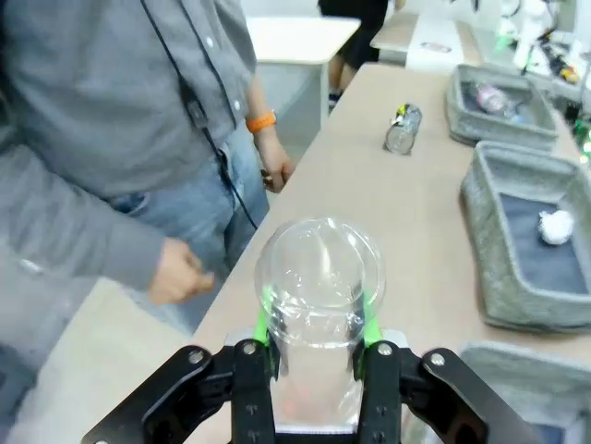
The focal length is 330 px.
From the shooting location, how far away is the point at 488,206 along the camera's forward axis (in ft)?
1.32

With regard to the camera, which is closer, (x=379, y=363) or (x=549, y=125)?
(x=379, y=363)

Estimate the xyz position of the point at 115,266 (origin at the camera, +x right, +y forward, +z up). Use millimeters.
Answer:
(-210, 360, -45)

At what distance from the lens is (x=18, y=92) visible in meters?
0.24

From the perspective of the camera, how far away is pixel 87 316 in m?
1.42

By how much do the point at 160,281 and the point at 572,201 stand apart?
672 millimetres

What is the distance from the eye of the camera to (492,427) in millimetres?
68

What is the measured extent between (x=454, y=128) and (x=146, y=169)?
575mm

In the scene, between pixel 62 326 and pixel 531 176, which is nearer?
pixel 531 176

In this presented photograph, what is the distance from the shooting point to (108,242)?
1.145 feet

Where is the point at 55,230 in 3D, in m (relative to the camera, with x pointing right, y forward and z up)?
(-0.257, 0.302, -0.002)

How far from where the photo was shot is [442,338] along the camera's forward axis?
35.8cm

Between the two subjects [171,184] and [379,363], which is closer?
[379,363]

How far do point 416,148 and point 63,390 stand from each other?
64.12 inches

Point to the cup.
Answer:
(318, 281)

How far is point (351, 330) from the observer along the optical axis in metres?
0.12

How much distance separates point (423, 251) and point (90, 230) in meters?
0.43

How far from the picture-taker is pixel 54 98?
0.27m
